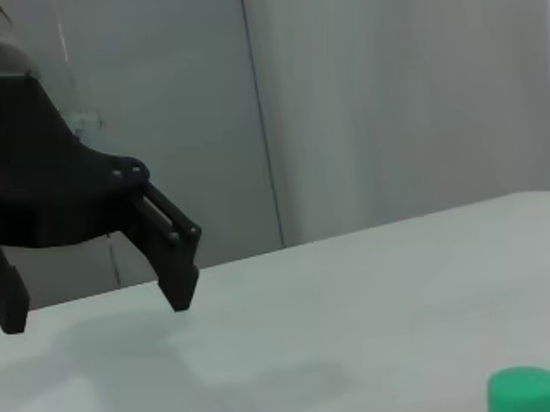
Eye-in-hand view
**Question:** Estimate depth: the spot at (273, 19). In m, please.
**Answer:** around 1.73 metres

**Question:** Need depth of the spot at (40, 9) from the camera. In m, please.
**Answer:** around 1.88 metres

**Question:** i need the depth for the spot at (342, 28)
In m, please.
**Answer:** around 1.43 metres

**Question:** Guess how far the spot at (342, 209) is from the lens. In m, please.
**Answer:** around 1.61 metres

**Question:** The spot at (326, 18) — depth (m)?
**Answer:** around 1.48 metres

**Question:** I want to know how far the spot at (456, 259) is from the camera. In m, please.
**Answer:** around 0.79 metres

